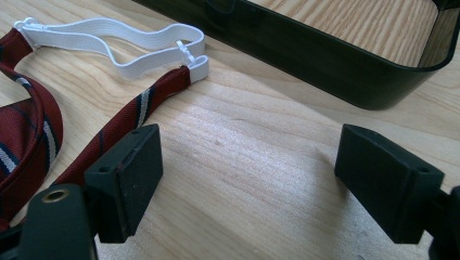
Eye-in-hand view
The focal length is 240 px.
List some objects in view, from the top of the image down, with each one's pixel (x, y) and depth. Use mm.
- dark green tray: [357, 76], 103 mm
- red striped necktie: [32, 128], 106 mm

